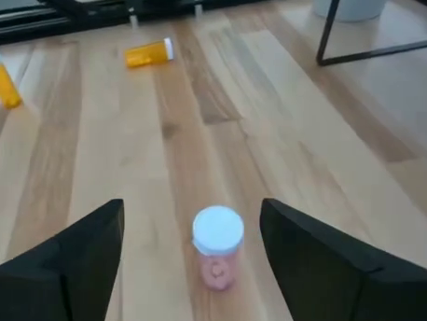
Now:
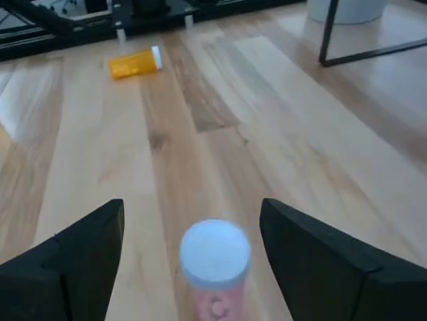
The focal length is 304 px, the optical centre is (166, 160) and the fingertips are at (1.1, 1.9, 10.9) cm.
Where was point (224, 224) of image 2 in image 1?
[226, 209]
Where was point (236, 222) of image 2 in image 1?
[236, 208]
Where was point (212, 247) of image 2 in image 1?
[215, 227]
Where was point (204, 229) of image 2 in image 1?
[210, 213]
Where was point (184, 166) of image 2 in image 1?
[192, 156]
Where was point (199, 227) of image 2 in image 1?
[206, 212]
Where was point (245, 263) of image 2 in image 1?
[239, 238]
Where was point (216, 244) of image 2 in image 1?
[218, 225]
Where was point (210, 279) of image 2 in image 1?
[214, 249]
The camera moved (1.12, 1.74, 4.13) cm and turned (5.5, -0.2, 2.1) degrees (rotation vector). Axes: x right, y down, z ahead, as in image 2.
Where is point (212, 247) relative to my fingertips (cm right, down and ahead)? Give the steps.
Match in image 1: (215, 227)
Lens distortion: small, but there's too little parallax to triangulate reliably
Depth ≈ 11.4 cm
Right of the camera = (x − centre x) × depth ÷ focal length = (212 − 166) × 11.4 ÷ 304 = 1.7 cm
Down from the camera = (y − centre y) × depth ÷ focal length = (247 − 160) × 11.4 ÷ 304 = 3.3 cm
Offset = (right, down, depth) − fingertips = (1.7, 3.3, 11.4) − (1.1, 1.9, 10.9) = (0.6, 1.4, 0.5) cm
Between the fingers? maybe
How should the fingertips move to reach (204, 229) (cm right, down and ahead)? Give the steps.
Match in image 1: (210, 213)
Lens distortion: small, but there's too little parallax to triangulate reliably
Depth ≈ 12.1 cm
Right of the camera = (x − centre x) × depth ÷ focal length = (204 − 166) × 12.1 ÷ 304 = 1.5 cm
Down from the camera = (y − centre y) × depth ÷ focal length = (229 − 160) × 12.1 ÷ 304 = 2.7 cm
Offset = (right, down, depth) − fingertips = (1.5, 2.7, 12.1) − (1.1, 1.9, 10.9) = (0.4, 0.8, 1.2) cm
Between the fingers? maybe
